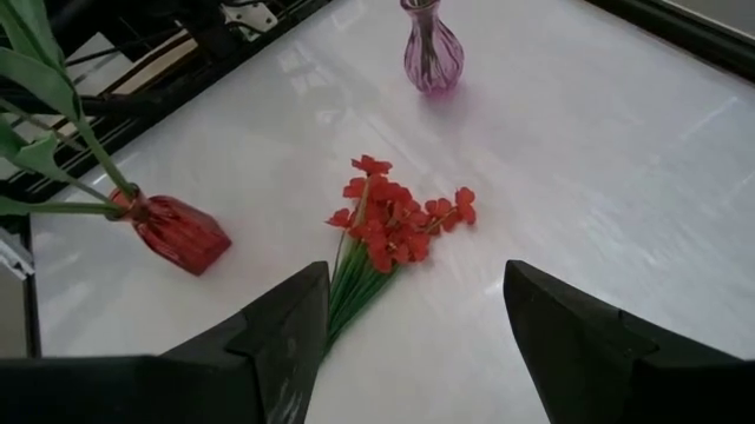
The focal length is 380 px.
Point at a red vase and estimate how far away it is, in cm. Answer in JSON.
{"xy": [177, 231], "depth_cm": 36.1}
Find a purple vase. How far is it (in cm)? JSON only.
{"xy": [431, 59], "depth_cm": 38.3}
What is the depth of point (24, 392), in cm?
3.5
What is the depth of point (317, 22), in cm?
56.0
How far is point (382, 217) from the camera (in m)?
0.344
